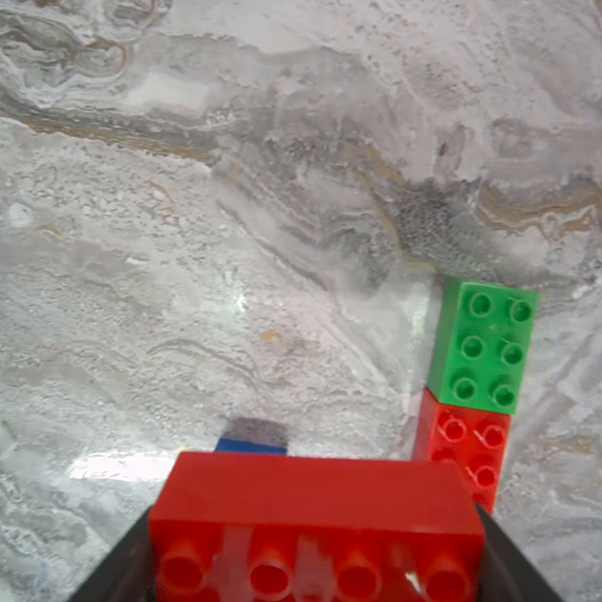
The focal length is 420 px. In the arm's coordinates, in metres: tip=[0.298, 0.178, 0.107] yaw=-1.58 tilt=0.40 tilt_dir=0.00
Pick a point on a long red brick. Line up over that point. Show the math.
Long red brick: at (319, 569)
Spot straight below the gripper: (311, 528)
Error right in the picture ≈ 0.001 m
Error up in the picture ≈ 0.004 m
Picture right, in the arm's axes = (cos(yaw), sin(yaw)) = (cos(-1.58), sin(-1.58)) = (-0.009, -1.000)
Picture up, in the arm's axes = (-sin(yaw), cos(yaw)) = (1.000, -0.009)
Move = error right × picture right + error up × picture up = 0.001 × (-0.009, -1.000) + 0.004 × (1.000, -0.009) = (0.004, -0.001) m
New position = tip + move = (0.298, 0.178) + (0.004, -0.001) = (0.302, 0.177) m
Length of the move = √(0.004² + (-0.001)²) = 0.004 m
Lined up to begin with (within 0.02 m)? 0.004 < 0.02, so yes
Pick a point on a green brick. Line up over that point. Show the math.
Green brick: at (483, 347)
Spot straight below the gripper: (311, 528)
Error right in the picture ≈ 0.066 m
Error up in the picture ≈ 0.026 m
Picture right, in the arm's axes = (cos(yaw), sin(yaw)) = (cos(-1.58), sin(-1.58)) = (-0.009, -1.000)
Picture up, in the arm's axes = (-sin(yaw), cos(yaw)) = (1.000, -0.009)
Move = error right × picture right + error up × picture up = 0.066 × (-0.009, -1.000) + 0.026 × (1.000, -0.009) = (0.025, -0.066) m
New position = tip + move = (0.298, 0.178) + (0.025, -0.066) = (0.323, 0.112) m
Length of the move = √(0.025² + (-0.066)²) = 0.071 m
Lined up to begin with (within 0.02 m)? 0.071 ≥ 0.02, so no
